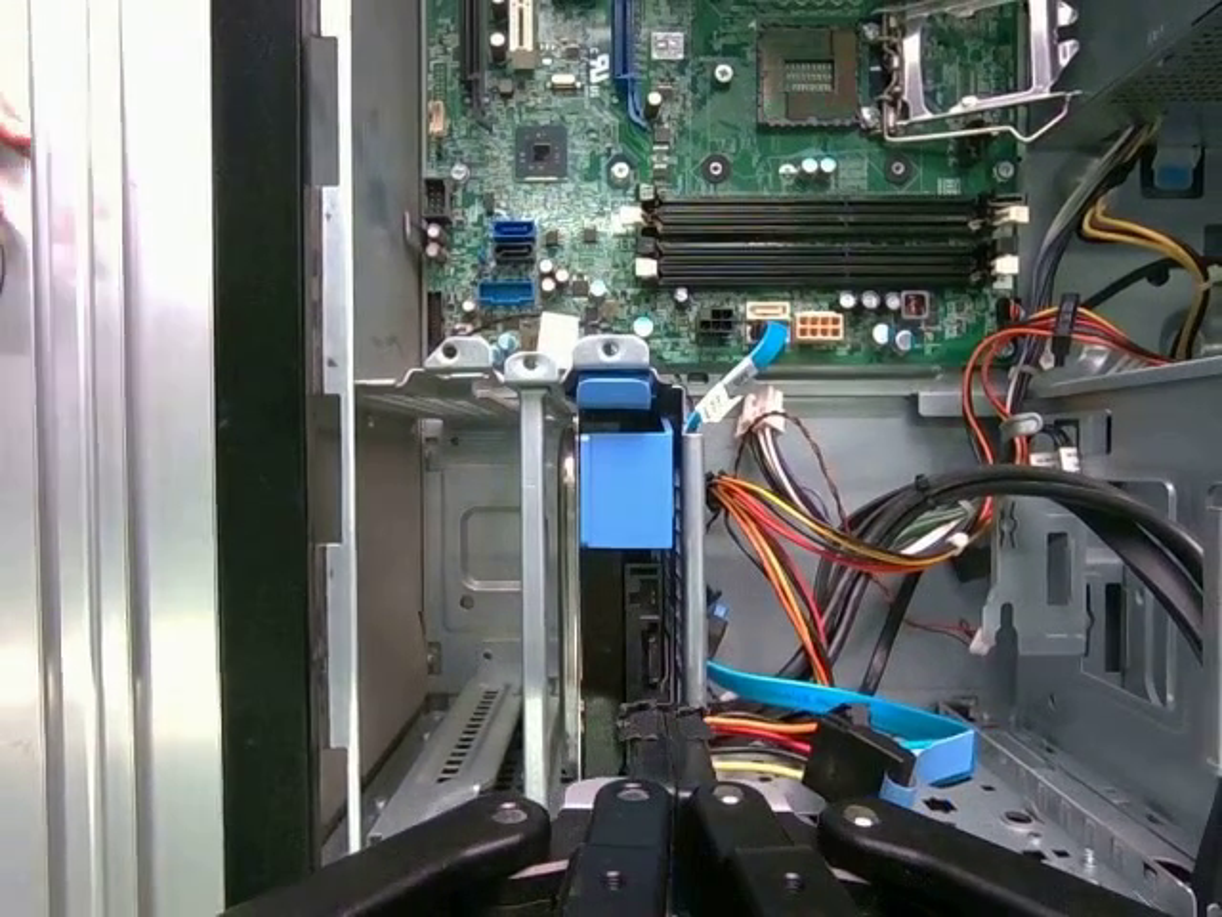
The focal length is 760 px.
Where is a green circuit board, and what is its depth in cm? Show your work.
Pixel: (701, 52)
Edge pixels: (432, 184), (1014, 184)
Span in the image = 1014 − 432 = 582 px
Real span ≈ 24.0 cm
Depth = focal length × real span / span in the image = 760 × 24.0 / 582 = 31.3 cm
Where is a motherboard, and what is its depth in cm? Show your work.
Pixel: (673, 172)
Edge pixels: (426, 184), (1014, 184)
Span in the image = 1014 − 426 = 588 px
Real span ≈ 24.3 cm
Depth = focal length × real span / span in the image = 760 × 24.3 / 588 = 31.4 cm
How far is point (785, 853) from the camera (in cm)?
9.5
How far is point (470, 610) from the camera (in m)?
0.328
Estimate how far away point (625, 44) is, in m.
0.302
